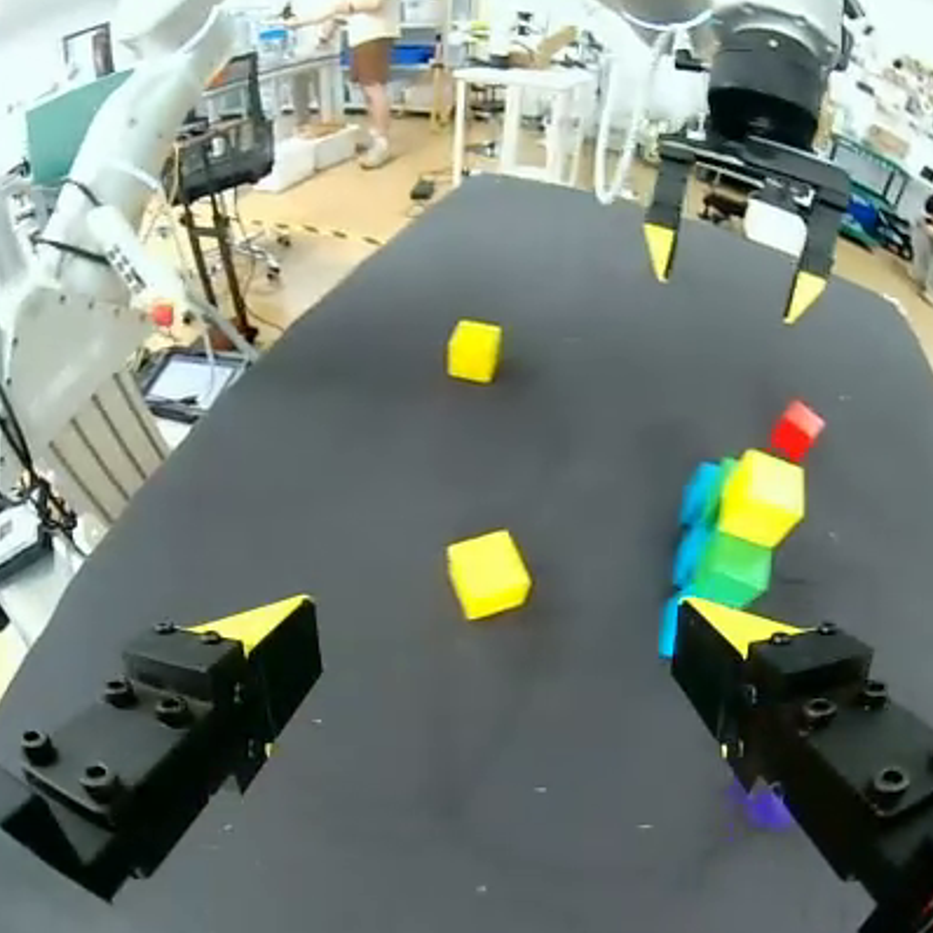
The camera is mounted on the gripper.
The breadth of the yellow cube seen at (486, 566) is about 34 millimetres.
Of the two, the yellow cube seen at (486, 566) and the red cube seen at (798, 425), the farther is the red cube.
